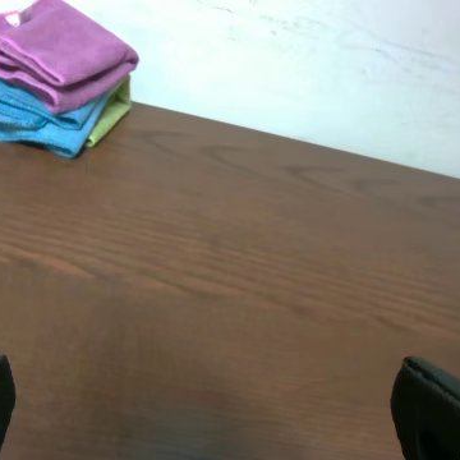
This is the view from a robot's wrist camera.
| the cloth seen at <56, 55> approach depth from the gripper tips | 0.377m |
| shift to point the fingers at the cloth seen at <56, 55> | 0.144m left, 0.048m up |
